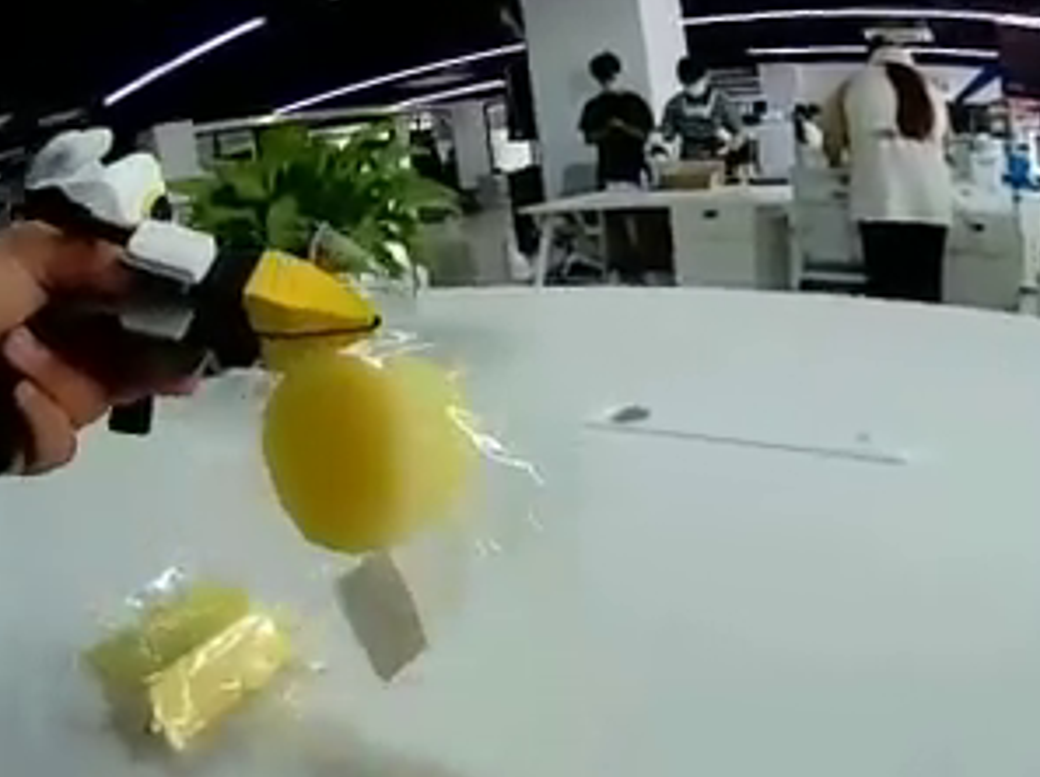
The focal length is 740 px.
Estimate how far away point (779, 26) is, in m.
5.628
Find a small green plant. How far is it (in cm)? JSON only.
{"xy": [313, 194], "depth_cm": 80.5}
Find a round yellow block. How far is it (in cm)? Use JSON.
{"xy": [369, 456], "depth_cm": 25.1}
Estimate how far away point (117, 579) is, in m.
0.512
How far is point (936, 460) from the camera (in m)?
0.493
